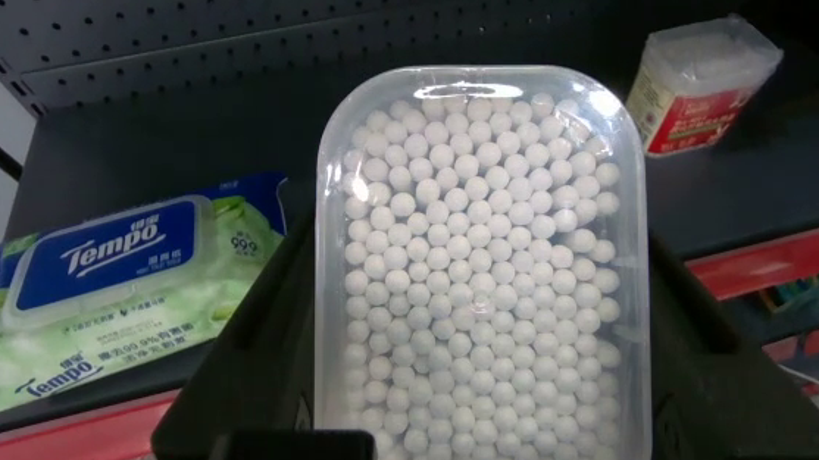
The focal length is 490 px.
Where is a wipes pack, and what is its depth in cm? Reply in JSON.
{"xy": [119, 288], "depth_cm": 26.6}
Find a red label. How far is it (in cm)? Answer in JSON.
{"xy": [702, 115], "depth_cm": 37.4}
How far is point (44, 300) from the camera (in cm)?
26.3
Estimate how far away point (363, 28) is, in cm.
46.2
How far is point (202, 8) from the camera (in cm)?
41.2
